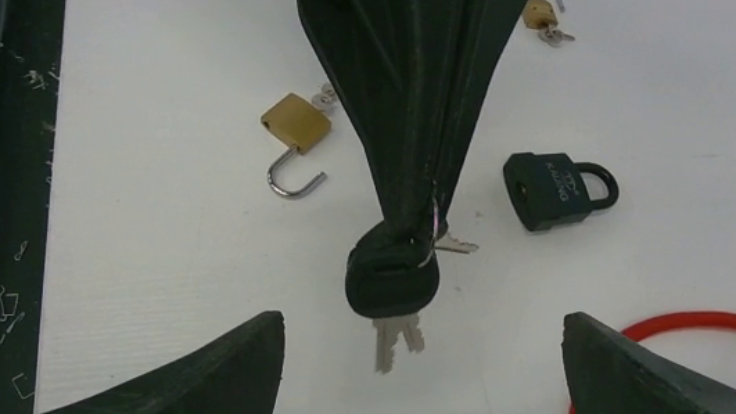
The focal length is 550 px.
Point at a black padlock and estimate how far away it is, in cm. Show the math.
Location: (548, 190)
Edge pixels: (554, 154), (570, 222)
Apparent span = √((570 - 554)² + (222 - 154)²) = 70 px
True span ≈ 5.2 cm
Distance = focal length · true span / apparent span = 550 · 5.2 / 70 = 40.9 cm
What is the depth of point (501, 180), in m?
0.40
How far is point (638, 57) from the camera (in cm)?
51.0
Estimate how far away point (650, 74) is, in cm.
50.4
